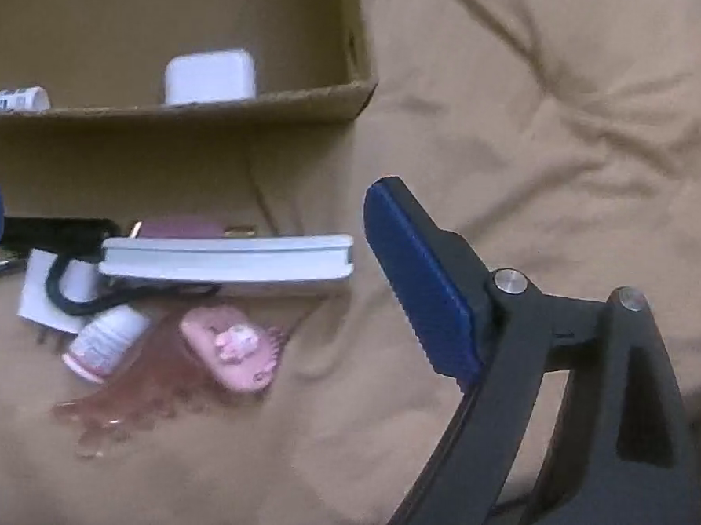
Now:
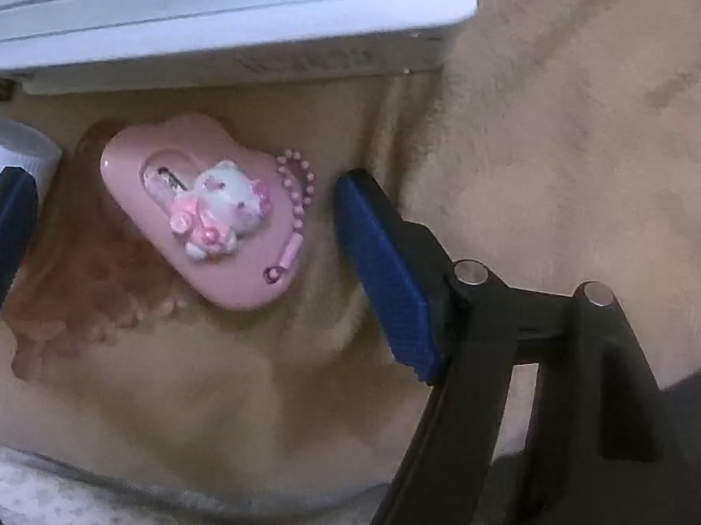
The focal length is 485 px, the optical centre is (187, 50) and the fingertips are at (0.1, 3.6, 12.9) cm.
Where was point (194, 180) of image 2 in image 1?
[228, 329]
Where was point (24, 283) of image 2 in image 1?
[109, 387]
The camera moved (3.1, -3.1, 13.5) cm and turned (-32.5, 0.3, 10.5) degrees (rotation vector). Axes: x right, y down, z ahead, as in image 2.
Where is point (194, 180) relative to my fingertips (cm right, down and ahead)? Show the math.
In image 1: (228, 329)
Lens distortion: too large to triangulate
Depth by eye ≈ 10.8 cm
Right of the camera = (x - centre x) * depth / focal length = (194 - 187) * 10.8 / 485 = 0.2 cm
Down from the camera = (y - centre y) * depth / focal length = (180 - 50) * 10.8 / 485 = 2.9 cm
From the fingertips = (right, down, depth) - fingertips = (0.2, 2.9, 10.8) - (0.1, 3.6, 12.9) = (0.1, -0.7, -2.1) cm
If I closed now, would that point be between the fingertips? maybe
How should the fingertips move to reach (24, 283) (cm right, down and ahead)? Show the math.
In image 1: (109, 387)
Lens distortion: too large to triangulate
Depth by eye ≈ 13.9 cm
Right of the camera ≈ -5.3 cm
Down from the camera ≈ 7.6 cm
From the fingertips = (right, down, depth) - fingertips = (-5.3, 7.6, 13.9) - (0.1, 3.6, 12.9) = (-5.4, 4.0, 1.0) cm
If I closed now, would that point be between the fingertips? no
